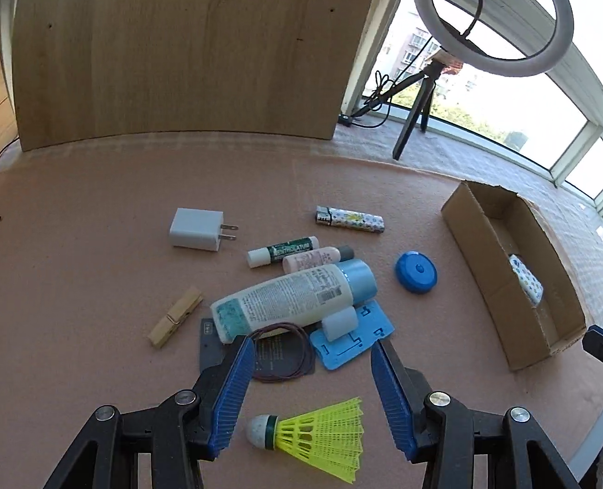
Operator: depth of the spot at <230, 390>
(in meters) Reply in plain English.
Robot: The spot at <230, 390> sits about 0.08 m away.
Operator: Distance from the spot at <403, 187> to the spot at <381, 97>? (in meters) Reply in plain English.
Robot: I'd say 0.20 m.
Operator: What depth does the camera see the spot at <381, 97> at? (in meters) Reply in plain English.
Robot: 0.46 m.
Operator: So how far away from us is the spot at <182, 193> in this picture? (in meters) Reply in plain English.
Robot: About 0.30 m.
Operator: Judge whether the spot at <455, 302> lies more than 0.23 m away from the camera.
Robot: yes
Operator: I'd like the distance from the camera to the spot at <483, 347>. (in meters) Reply in plain English.
Robot: I'd estimate 0.26 m.
Operator: Where along the depth axis is the spot at <319, 355>, counting from the camera? (in meters) Reply in plain English.
Robot: Its depth is about 0.22 m.
Operator: From this vantage point, how far off is the spot at <403, 187>? (in meters) Reply in plain English.
Robot: It's about 0.40 m away.
